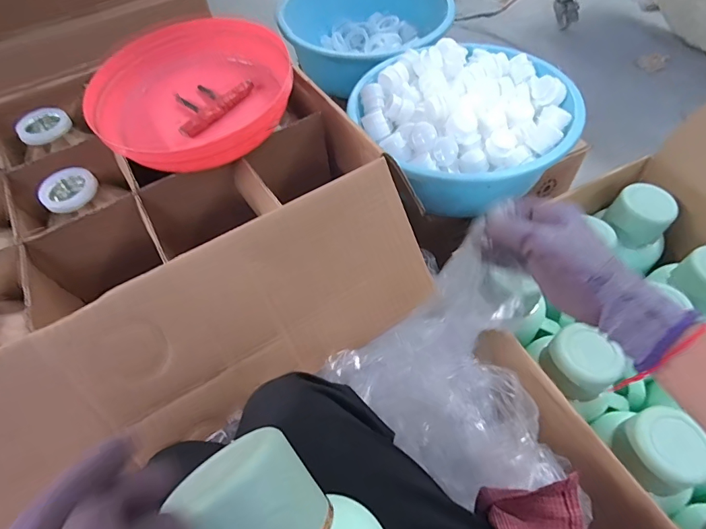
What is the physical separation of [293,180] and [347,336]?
20.9cm

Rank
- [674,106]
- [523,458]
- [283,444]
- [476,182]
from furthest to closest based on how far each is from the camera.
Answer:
[674,106] → [476,182] → [523,458] → [283,444]

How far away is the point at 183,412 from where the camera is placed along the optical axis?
41.2cm

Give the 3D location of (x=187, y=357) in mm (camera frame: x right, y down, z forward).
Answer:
(-156, 88, 410)

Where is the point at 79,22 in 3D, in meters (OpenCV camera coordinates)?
(-0.464, -0.412, 0.739)

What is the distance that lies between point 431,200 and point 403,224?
211 millimetres

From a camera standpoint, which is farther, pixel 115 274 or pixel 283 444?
pixel 115 274

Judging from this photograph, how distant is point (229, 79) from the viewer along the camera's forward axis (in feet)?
1.779

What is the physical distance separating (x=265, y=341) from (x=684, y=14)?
162.7 centimetres

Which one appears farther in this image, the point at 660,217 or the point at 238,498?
the point at 660,217

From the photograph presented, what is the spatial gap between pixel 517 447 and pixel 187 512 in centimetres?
33.4

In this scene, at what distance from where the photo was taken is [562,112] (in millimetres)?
660

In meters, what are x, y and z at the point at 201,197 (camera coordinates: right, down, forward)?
(-0.177, -0.078, 0.508)

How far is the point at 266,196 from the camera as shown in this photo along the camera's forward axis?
1.487 feet

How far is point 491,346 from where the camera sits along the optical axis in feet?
1.840

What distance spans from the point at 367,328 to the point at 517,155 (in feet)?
1.225

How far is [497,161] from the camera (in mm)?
665

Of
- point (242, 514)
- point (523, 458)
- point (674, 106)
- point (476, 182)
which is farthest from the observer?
point (674, 106)

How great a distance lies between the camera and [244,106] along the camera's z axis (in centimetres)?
51.3

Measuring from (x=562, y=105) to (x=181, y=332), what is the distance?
643 mm

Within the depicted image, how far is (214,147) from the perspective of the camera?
0.474 meters

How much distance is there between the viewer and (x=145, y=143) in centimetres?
49.3

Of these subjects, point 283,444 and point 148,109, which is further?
point 148,109
